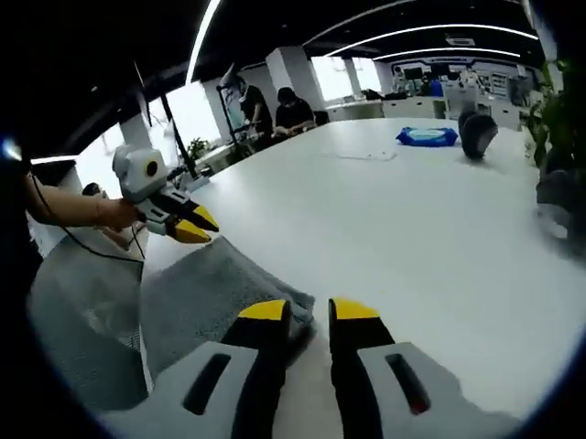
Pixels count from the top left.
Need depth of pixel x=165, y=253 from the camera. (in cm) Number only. 34.1
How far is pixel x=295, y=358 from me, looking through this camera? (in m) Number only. 0.124
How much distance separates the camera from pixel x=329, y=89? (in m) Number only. 4.826
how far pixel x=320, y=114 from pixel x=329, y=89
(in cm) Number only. 241.7
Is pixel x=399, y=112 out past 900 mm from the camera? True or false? true
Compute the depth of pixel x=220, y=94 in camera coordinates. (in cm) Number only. 170.8
